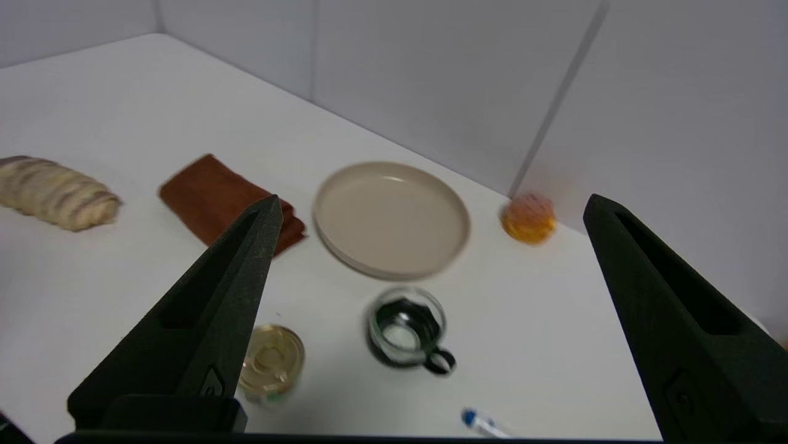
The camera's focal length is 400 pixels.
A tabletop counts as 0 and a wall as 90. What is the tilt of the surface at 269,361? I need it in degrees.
1°
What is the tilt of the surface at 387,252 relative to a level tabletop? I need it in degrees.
1°
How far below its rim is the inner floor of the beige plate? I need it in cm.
2 centimetres
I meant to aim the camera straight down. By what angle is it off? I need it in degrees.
47°
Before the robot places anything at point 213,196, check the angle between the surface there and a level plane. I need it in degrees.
1°
